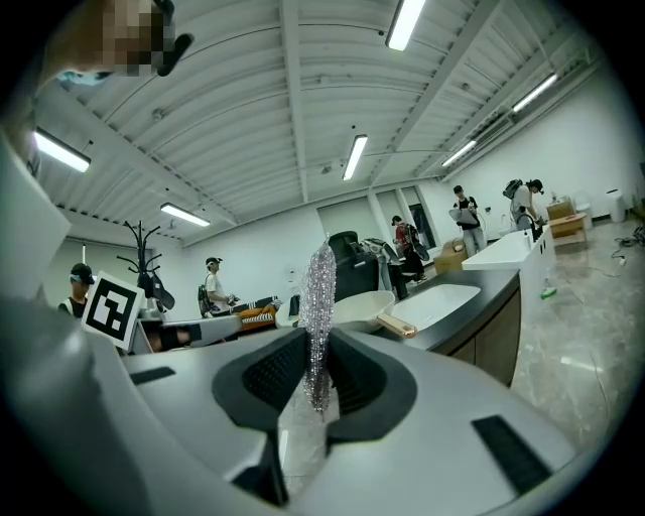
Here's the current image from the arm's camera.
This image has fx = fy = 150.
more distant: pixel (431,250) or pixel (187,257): pixel (431,250)
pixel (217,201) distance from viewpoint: 2.72 meters
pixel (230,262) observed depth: 3.68 meters
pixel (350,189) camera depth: 3.95 meters
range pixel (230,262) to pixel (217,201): 1.66 meters
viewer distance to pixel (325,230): 4.05 meters
